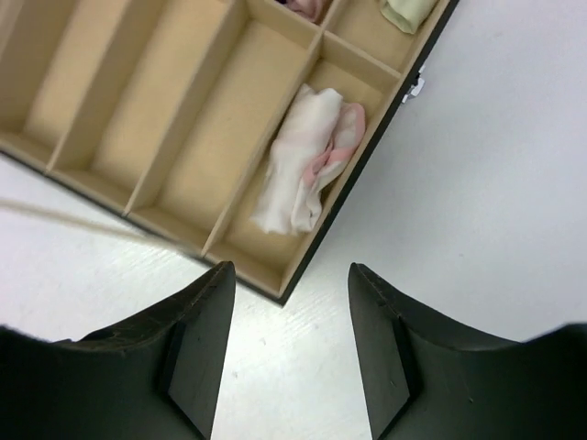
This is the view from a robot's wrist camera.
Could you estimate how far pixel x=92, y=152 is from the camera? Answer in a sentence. Pixel x=92, y=152 lies at roughly 27cm from the camera.
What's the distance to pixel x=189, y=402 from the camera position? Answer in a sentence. The z-distance from the camera to pixel x=189, y=402 is 9cm.
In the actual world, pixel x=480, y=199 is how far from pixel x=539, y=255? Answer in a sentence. From pixel x=480, y=199 to pixel x=539, y=255 it is 7cm.
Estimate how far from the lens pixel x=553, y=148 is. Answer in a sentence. Along the camera's viewing axis, pixel x=553, y=148 is 27cm out.
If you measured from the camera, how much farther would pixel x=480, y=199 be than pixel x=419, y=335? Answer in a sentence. The difference in camera distance, pixel x=480, y=199 minus pixel x=419, y=335, is 20cm.
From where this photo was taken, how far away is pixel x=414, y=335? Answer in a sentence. The distance from the camera to pixel x=414, y=335 is 7cm.
